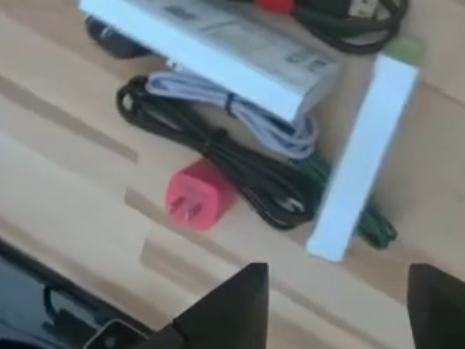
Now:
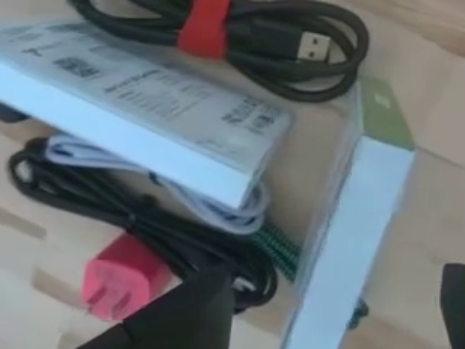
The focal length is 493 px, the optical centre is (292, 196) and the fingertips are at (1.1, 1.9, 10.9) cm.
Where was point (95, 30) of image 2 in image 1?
out of view
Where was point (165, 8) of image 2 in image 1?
out of view
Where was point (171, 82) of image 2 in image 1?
[248, 30]
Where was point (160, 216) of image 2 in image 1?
[231, 145]
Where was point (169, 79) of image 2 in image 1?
[247, 28]
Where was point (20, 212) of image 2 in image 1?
[121, 138]
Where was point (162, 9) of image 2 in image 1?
out of view
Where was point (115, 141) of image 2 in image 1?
[206, 65]
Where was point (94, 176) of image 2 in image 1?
[181, 109]
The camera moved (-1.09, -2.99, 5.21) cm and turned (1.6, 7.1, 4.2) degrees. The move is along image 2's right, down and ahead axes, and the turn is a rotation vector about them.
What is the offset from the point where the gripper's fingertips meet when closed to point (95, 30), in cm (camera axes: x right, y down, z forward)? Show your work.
Match in image 1: out of view, so can't triangulate
Depth by eye ≈ 22.0 cm
Right of the camera = (x - centre x) · depth / focal length = (95 - 292) · 22.0 / 493 = -8.8 cm
Down from the camera = (y - centre y) · depth / focal length = (30 - 196) · 22.0 / 493 = -7.4 cm
Offset = (right, down, depth) - fingertips = (-8.8, -7.4, 22.0) - (1.1, 1.9, 10.9) = (-9.9, -9.3, 11.1) cm
Would closing now pinch that exact spot? no
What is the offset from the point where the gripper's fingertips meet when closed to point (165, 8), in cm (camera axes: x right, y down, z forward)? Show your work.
Match in image 1: out of view, so can't triangulate
Depth by eye ≈ 20.1 cm
Right of the camera = (x - centre x) · depth / focal length = (165 - 292) · 20.1 / 493 = -5.2 cm
Down from the camera = (y - centre y) · depth / focal length = (8 - 196) · 20.1 / 493 = -7.7 cm
Offset = (right, down, depth) - fingertips = (-5.2, -7.7, 20.1) - (1.1, 1.9, 10.9) = (-6.3, -9.6, 9.2) cm
Would closing now pinch that exact spot? no
